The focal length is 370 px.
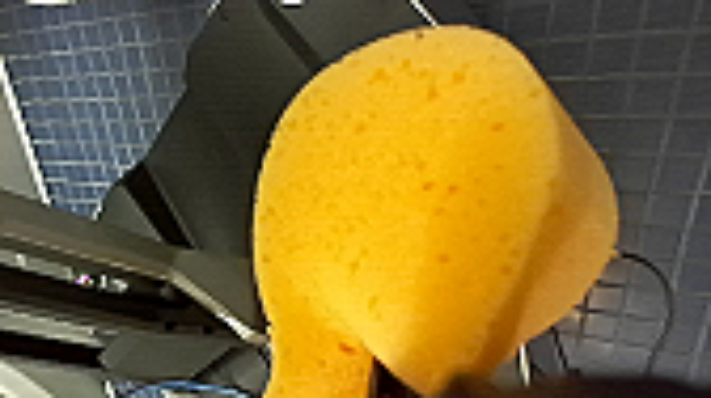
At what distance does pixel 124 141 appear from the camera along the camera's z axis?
865mm

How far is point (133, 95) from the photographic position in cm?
80.9

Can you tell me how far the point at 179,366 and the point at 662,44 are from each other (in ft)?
2.157

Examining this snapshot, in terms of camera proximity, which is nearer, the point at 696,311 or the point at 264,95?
the point at 264,95

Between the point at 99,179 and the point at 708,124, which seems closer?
the point at 708,124

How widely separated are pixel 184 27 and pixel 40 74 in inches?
18.49

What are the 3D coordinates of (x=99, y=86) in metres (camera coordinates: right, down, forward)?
(-0.559, -0.263, 0.836)

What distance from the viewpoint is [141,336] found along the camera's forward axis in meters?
0.280

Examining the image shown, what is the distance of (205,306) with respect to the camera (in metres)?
0.303

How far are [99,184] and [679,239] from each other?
1.195 metres

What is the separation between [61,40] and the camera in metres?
0.830

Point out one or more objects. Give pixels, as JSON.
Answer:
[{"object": "orange-yellow sponge", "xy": [425, 201]}]

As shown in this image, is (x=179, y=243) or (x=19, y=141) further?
(x=19, y=141)

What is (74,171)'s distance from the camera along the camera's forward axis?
971 millimetres

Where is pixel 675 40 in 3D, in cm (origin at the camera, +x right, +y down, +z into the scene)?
(41.0, -20.2, 45.6)

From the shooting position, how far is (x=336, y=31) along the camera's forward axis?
12.71 inches

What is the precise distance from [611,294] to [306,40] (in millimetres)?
583

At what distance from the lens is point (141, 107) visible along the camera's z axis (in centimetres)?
81.2
